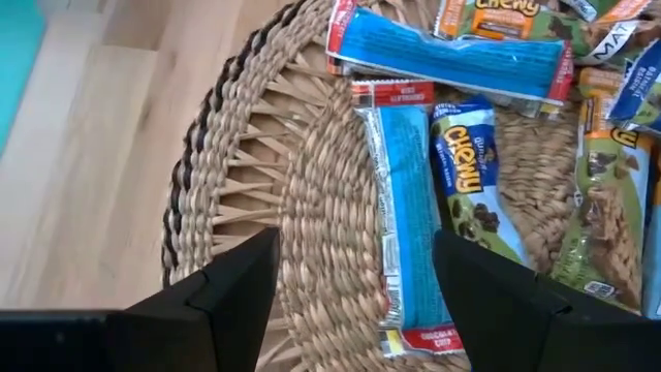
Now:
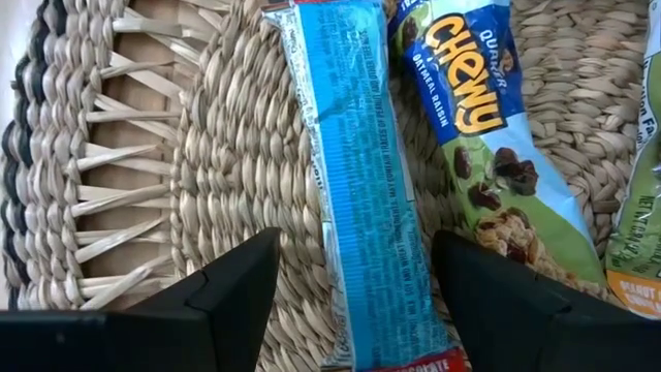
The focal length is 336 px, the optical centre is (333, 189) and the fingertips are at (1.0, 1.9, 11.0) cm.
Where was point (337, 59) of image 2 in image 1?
[401, 139]
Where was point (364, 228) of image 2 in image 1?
[413, 237]
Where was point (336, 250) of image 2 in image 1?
[395, 249]
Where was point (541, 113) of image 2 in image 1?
[515, 185]
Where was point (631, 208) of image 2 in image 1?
[567, 246]
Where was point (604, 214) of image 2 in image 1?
[555, 252]
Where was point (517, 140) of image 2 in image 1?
[489, 200]
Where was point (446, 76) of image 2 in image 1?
[453, 159]
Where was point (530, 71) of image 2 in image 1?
[508, 159]
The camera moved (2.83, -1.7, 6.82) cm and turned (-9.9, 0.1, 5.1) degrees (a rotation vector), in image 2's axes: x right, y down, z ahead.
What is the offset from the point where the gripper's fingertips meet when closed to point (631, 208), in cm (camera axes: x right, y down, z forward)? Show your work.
In image 1: (567, 246)
Lens distortion: small
Corrected for the turn = (567, 246) rotated by (9.9, -0.1, -5.1) degrees = (566, 167)
Shift in x = 566 − 631 = -65 px
Pixels from centre = 566 − 333 = 233 px
Depth = (focal length × move right − pixels from centre × move ahead) ÷ shift = (336 × 2.83 − 233 × 6.82) ÷ (-65) = (950.88 − 1589.06) ÷ (-65) = -638.18 ÷ (-65) = 9.8 cm
Right of the camera ≈ 8.9 cm
Down from the camera ≈ 0.6 cm
From the fingertips = (right, down, depth) − fingertips = (8.9, 0.6, 9.8) − (1.0, 1.9, 11.0) = (7.9, -1.3, -1.2) cm
Is that point where the fingertips would close? no
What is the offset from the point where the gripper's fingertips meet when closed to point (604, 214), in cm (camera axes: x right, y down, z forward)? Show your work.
In image 1: (555, 252)
Lens distortion: small
Corrected for the turn = (555, 252) rotated by (9.9, -0.1, -5.1) degrees = (554, 174)
Shift in x = 554 − 604 = -50 px
Pixels from centre = 554 − 333 = 221 px
Depth = (focal length × move right − pixels from centre × move ahead) ÷ shift = (336 × 2.83 − 221 × 6.82) ÷ (-50) = (950.88 − 1507.22) ÷ (-50) = -556.34 ÷ (-50) = 11.1 cm
Right of the camera ≈ 9.1 cm
Down from the camera ≈ 0.9 cm
From the fingertips = (right, down, depth) − fingertips = (9.1, 0.9, 11.1) − (1.0, 1.9, 11.0) = (8.1, -1.0, 0.1) cm
Is that point where the fingertips would close? no
